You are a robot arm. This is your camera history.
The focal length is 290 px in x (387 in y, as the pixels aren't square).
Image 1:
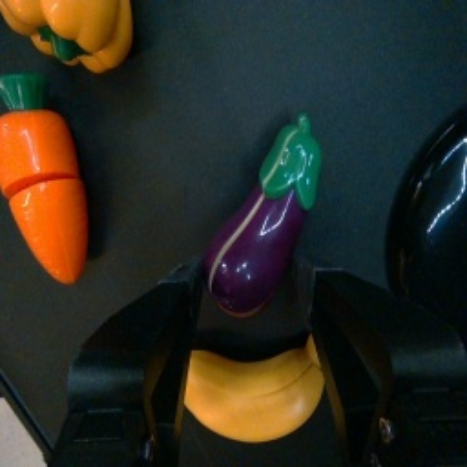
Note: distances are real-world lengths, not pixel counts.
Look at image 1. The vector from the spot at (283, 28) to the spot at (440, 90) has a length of 0.083m.
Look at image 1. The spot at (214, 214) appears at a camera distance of 0.174m.
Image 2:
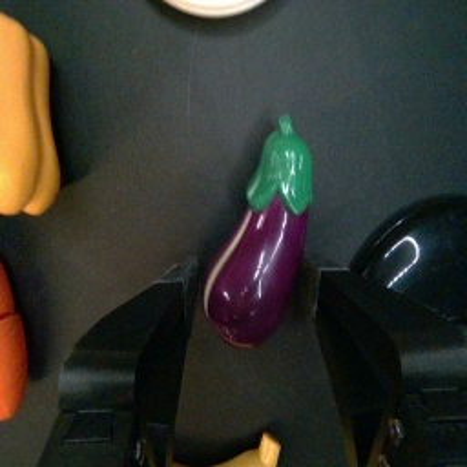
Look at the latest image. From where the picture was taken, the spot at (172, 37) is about 0.147m away.
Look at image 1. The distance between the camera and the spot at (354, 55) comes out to 0.146m.
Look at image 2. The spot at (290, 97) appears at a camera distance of 0.151m.
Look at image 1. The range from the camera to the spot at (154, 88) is 0.163m.
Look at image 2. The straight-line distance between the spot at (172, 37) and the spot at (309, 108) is 0.076m.
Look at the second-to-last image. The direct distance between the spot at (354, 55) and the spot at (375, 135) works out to 0.033m.
